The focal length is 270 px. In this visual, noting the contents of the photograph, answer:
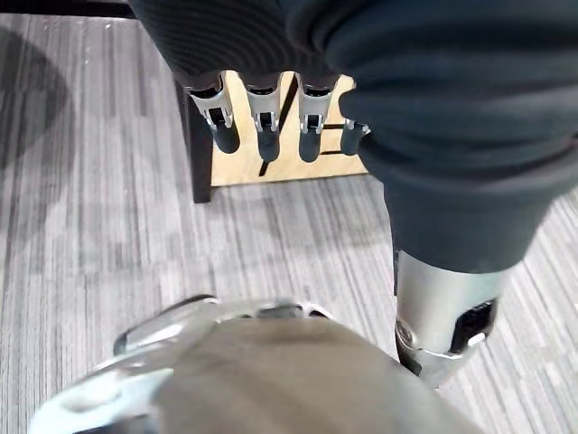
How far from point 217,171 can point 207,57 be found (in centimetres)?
48.6

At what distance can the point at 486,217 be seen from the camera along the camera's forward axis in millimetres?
60

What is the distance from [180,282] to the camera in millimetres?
574

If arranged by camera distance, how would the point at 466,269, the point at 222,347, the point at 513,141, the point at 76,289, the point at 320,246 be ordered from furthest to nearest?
the point at 320,246 > the point at 76,289 > the point at 222,347 > the point at 466,269 > the point at 513,141

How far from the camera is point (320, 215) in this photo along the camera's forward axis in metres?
0.734

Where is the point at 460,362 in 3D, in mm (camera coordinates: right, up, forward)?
(57, -48, 95)

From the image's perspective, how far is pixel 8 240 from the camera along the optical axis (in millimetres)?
515

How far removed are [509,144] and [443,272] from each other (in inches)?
1.46

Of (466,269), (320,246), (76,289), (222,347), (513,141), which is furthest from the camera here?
(320,246)

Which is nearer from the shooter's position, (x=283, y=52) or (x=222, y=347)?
(x=283, y=52)

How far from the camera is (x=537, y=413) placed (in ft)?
2.249

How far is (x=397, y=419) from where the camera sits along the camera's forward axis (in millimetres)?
110

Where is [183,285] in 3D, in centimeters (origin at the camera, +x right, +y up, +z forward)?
(-23.8, -12.6, 57.5)

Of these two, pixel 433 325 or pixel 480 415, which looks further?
pixel 480 415

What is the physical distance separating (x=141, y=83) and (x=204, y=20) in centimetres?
83.6

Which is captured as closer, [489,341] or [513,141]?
[513,141]

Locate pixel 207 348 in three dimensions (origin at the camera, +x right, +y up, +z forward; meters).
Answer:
(-0.062, -0.085, 0.188)

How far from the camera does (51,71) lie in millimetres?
671

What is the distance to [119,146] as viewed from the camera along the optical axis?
64.7cm

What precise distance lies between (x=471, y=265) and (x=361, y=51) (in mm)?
57

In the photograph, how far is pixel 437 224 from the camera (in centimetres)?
6.6

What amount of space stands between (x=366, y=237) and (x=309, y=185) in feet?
0.695
